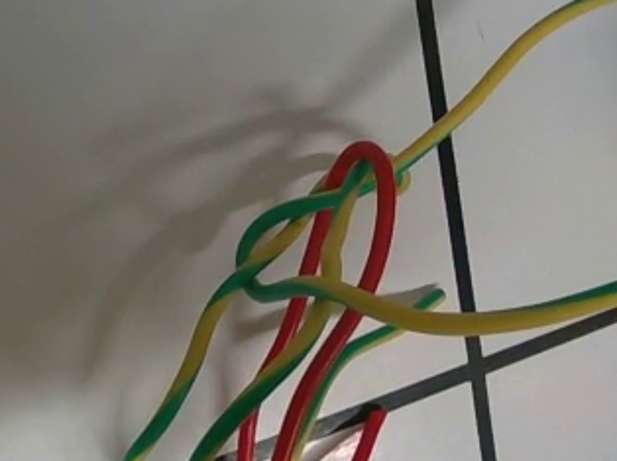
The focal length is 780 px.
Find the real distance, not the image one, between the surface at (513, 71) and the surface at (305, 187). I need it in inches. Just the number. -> 2.2
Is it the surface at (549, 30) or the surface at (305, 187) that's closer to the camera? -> surface at (305, 187)
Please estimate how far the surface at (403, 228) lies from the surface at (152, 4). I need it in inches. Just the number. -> 2.5
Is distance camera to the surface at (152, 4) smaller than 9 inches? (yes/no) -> Yes.
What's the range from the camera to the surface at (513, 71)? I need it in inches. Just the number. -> 6.6
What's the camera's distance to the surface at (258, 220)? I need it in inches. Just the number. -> 5.6
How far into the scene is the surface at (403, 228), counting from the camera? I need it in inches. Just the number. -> 6.2
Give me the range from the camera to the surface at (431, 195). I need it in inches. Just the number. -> 6.3
